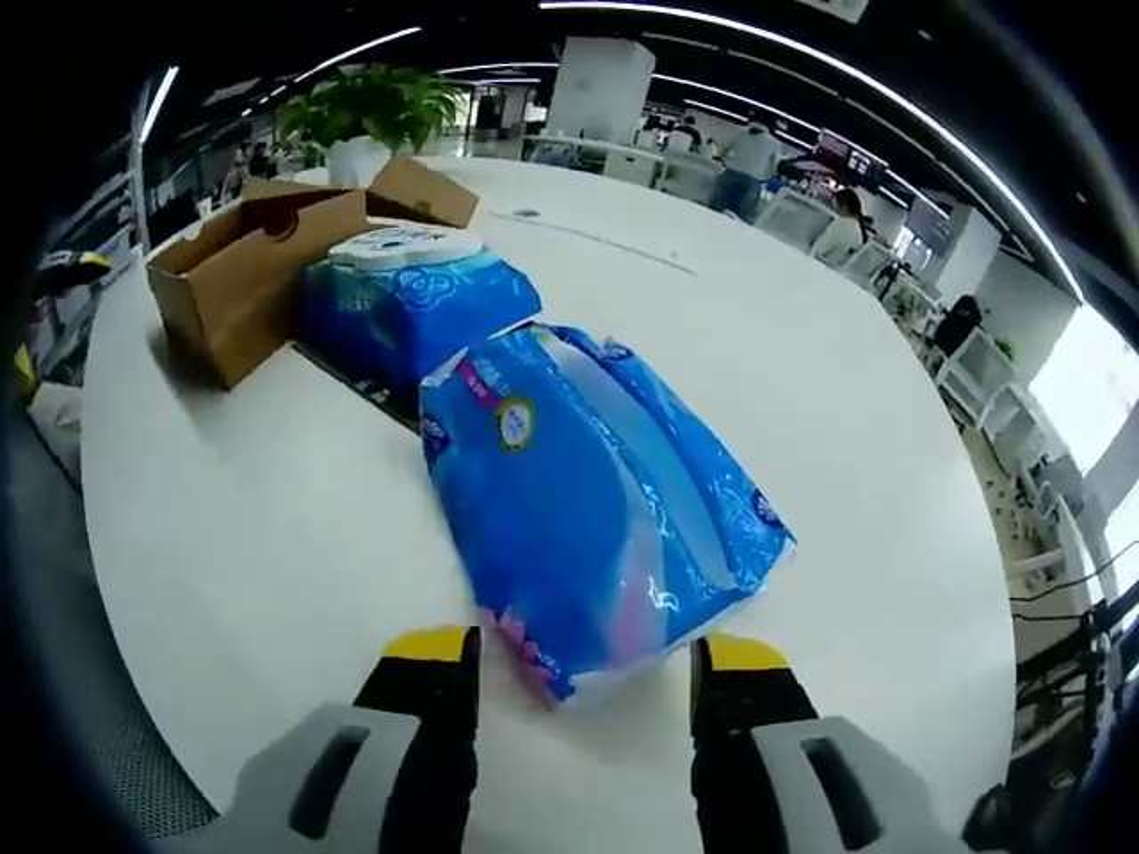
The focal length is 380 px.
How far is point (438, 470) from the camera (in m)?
0.143
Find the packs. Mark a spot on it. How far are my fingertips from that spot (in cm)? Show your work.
Where the fingertips would meet: at (617, 609), depth ~ 12.8 cm
Packs: at (597, 499), depth ~ 10.4 cm
Ahead = object depth - fingertip depth = 10.4 - 12.8 = -2.4 cm
Right of the fingertips ~ -0.8 cm
Down from the fingertips ~ -4.4 cm
Total distance = sqrt(ahead**2 + right**2 + down**2) = sqrt((-2.4)**2 + (-0.8)**2 + (-4.4)**2) = 5.1 cm
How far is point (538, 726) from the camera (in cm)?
10.4
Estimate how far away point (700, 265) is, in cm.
41.1
